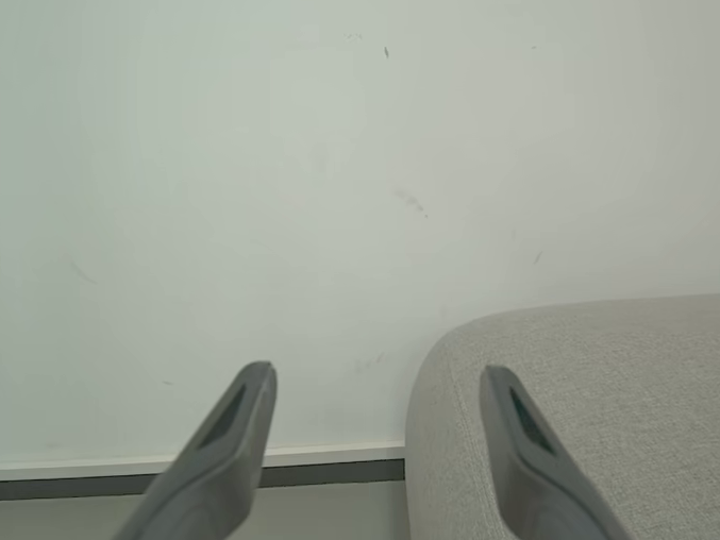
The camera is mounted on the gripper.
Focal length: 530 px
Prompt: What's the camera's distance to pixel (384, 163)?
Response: About 0.634 m

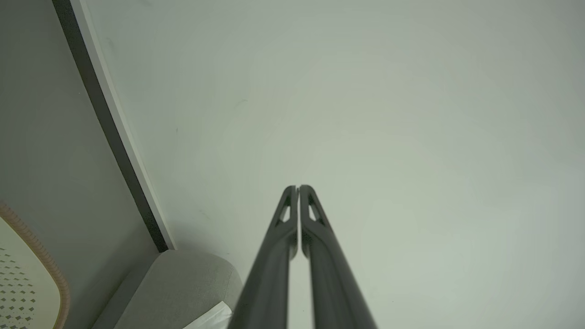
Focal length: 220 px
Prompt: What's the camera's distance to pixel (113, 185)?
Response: About 0.621 m

